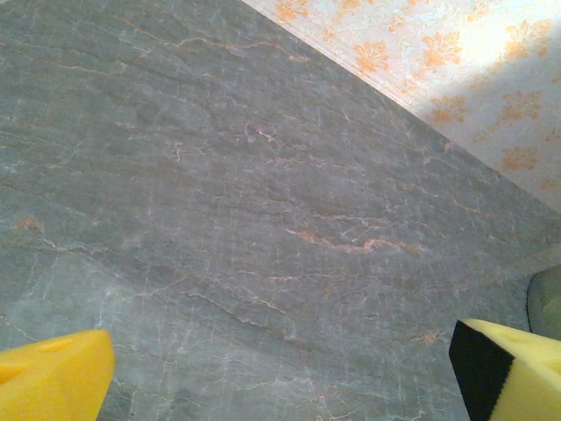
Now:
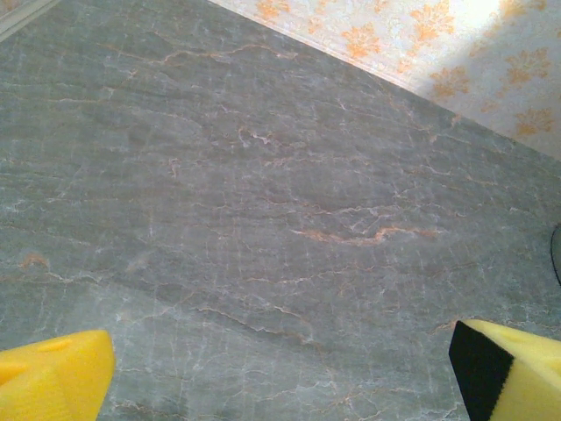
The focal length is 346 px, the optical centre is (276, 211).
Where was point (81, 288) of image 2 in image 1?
[74, 258]
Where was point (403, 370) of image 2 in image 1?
[376, 376]
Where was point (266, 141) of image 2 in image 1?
[270, 139]
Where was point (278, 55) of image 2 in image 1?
[290, 57]
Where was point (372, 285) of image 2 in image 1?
[356, 292]
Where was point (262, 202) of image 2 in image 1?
[260, 197]
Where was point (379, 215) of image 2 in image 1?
[369, 226]
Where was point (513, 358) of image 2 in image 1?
on the gripper
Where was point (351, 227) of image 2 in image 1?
[342, 234]
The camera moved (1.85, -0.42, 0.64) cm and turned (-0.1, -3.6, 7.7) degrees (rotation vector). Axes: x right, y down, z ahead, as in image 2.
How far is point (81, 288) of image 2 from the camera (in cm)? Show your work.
Same point in image 1: (74, 258)
Lens distortion: small
Corrected for the turn = (74, 258) rotated by (0.1, 3.6, -7.7) degrees = (110, 280)
Parallax in x = 110 − 81 = 29 px
Pixels from centre = 110 − 276 = -166 px
Depth = (focal length × move right − pixels from centre × move ahead) ÷ parallax = (346 × 1.85 − (-166) × 0.64) ÷ 29 = (640.1 − (-106.24)) ÷ 29 = 746.34 ÷ 29 = 25.7 cm
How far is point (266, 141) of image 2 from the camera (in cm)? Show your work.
Same point in image 1: (270, 139)
Lens distortion: small
Corrected for the turn = (270, 139) rotated by (0.1, 3.6, -7.7) degrees = (282, 138)
Parallax in x = 282 − 266 = 16 px
Pixels from centre = 282 − 276 = 6 px
Depth = (focal length × move right − pixels from centre × move ahead) ÷ parallax = (346 × 1.85 − 6 × 0.64) ÷ 16 = (640.1 − 3.84) ÷ 16 = 636.26 ÷ 16 = 39.8 cm
